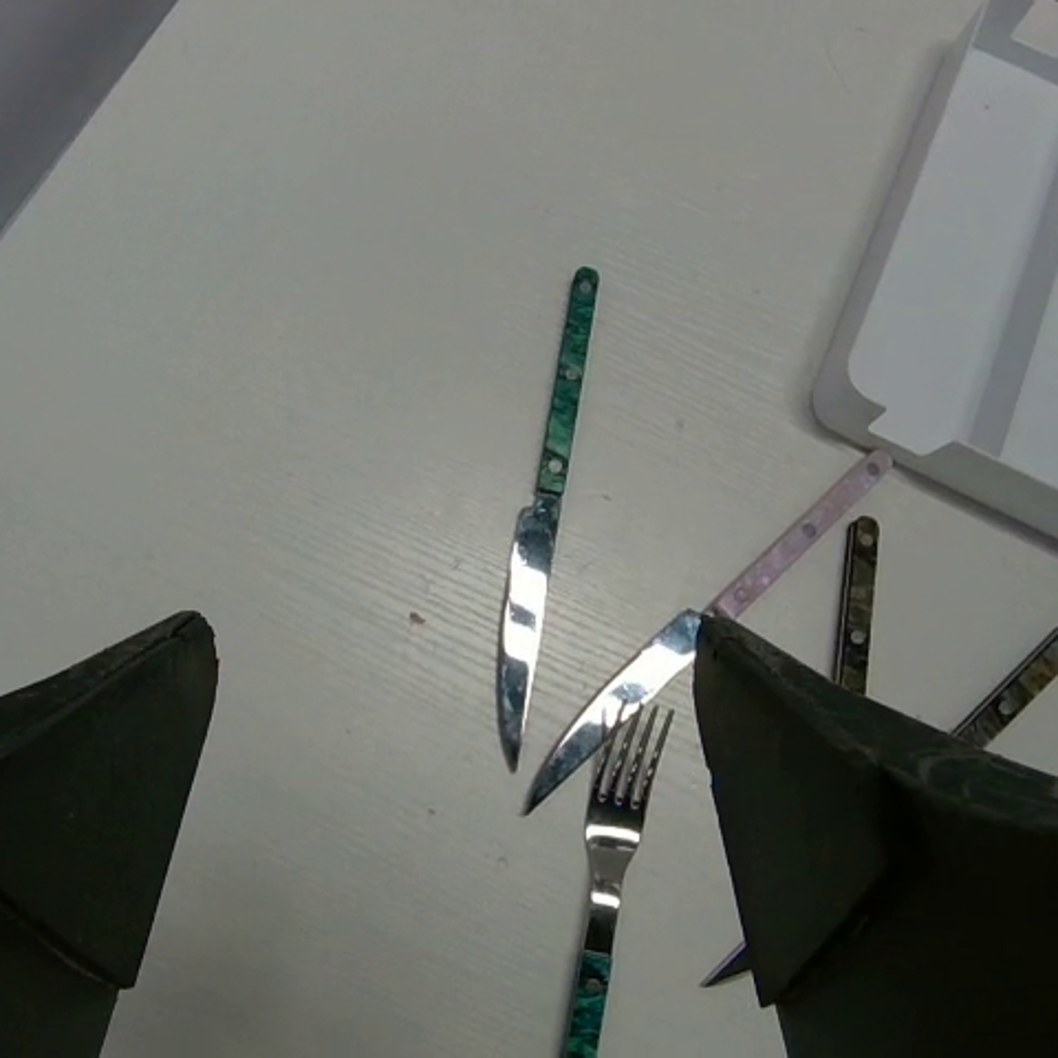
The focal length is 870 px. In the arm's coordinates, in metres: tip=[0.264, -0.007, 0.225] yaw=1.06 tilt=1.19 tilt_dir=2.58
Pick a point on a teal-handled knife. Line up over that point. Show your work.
Teal-handled knife: at (534, 538)
Spot straight below the gripper: (399, 732)
Offset right in the image ~ 0.056 m
Offset up in the image ~ 0.084 m
Image right, in the arm's axes = (cos(yaw), sin(yaw)) = (cos(1.06), sin(1.06)) = (0.489, 0.872)
Image up, in the arm's axes = (-sin(yaw), cos(yaw)) = (-0.872, 0.489)
Move = offset right * image right + offset up * image up = 0.056 * (0.489, 0.872) + 0.084 * (-0.872, 0.489) = (-0.046, 0.090) m
New position = tip + move = (0.264, -0.007) + (-0.046, 0.090) = (0.218, 0.083) m
Length of the move = sqrt((-0.046)**2 + 0.090**2) = 0.101 m
Lined up before moving (within 0.02 m)? 0.101 >= 0.02, so no
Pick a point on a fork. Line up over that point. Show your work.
Fork: at (622, 776)
Spot straight below the gripper: (399, 732)
Offset right in the image ~ 0.093 m
Offset up in the image ~ -0.017 m
Image right, in the arm's axes = (cos(yaw), sin(yaw)) = (cos(1.06), sin(1.06)) = (0.489, 0.872)
Image up, in the arm's axes = (-sin(yaw), cos(yaw)) = (-0.872, 0.489)
Move = offset right * image right + offset up * image up = 0.093 * (0.489, 0.872) + (-0.017) * (-0.872, 0.489) = (0.060, 0.073) m
New position = tip + move = (0.264, -0.007) + (0.060, 0.073) = (0.324, 0.066) m
Length of the move = sqrt(0.060**2 + 0.073**2) = 0.094 m
Lined up before moving (within 0.02 m)? 0.094 >= 0.02, so no
